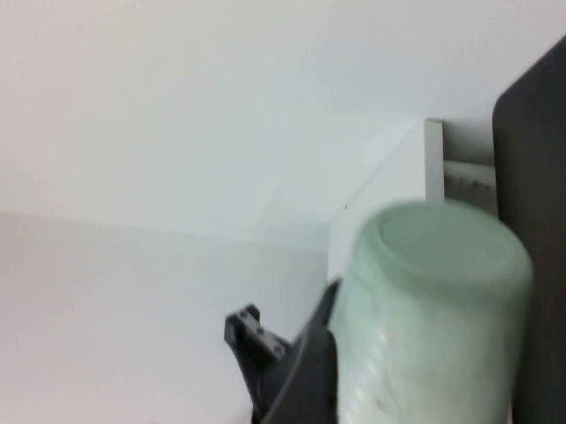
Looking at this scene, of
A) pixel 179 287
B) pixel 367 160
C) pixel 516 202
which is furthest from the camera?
pixel 179 287

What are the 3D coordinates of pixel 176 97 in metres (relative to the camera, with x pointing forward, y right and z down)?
(0.921, -0.171, -0.208)

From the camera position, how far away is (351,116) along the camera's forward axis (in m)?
0.925

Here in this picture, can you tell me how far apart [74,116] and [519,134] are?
75.9cm

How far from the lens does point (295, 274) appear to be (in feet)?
5.025

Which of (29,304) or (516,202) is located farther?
(29,304)

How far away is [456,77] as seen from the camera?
806mm

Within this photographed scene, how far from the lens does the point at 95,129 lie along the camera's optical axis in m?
1.041

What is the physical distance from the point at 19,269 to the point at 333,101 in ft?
3.238

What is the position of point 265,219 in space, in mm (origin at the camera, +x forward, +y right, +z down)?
(1391, -27, 4)

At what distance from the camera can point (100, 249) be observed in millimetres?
1468

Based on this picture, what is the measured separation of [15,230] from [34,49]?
29.71 inches

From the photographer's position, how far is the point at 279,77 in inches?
33.19

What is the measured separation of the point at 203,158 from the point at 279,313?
555 mm

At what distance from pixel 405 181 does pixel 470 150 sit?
14.4 cm

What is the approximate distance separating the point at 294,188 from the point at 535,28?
2.033 feet

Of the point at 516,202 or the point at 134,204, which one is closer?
the point at 516,202

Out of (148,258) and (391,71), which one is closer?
(391,71)

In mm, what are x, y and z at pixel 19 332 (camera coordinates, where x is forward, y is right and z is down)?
(1351, -644, 288)

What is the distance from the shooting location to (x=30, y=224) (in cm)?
146.3

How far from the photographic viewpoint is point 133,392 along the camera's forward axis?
1.332m

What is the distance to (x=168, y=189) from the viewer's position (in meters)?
1.263

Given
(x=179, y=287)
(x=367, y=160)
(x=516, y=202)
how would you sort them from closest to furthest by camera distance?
1. (x=516, y=202)
2. (x=367, y=160)
3. (x=179, y=287)
